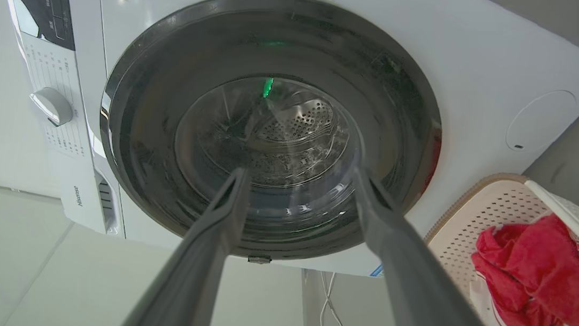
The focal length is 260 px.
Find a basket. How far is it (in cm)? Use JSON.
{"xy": [505, 201], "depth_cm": 42.7}
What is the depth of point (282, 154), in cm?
48.1
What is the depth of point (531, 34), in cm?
34.2
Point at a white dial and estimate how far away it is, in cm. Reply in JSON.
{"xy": [54, 107], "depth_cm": 37.3}
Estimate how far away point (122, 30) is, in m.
0.315
